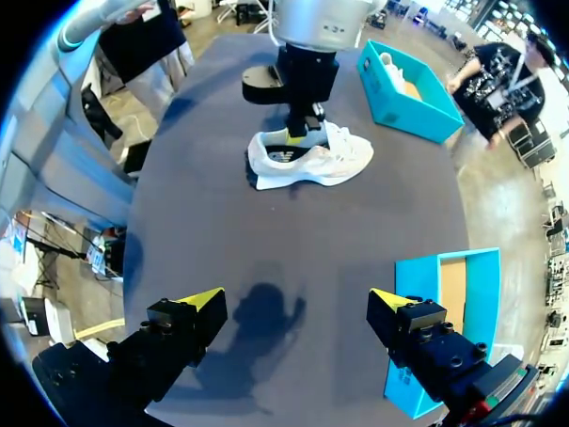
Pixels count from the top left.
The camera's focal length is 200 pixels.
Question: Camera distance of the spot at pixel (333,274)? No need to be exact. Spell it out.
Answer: thirty-eight centimetres

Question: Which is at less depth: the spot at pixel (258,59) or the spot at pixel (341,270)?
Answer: the spot at pixel (341,270)

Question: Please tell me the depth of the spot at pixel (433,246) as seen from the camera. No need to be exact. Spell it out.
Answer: forty-one centimetres

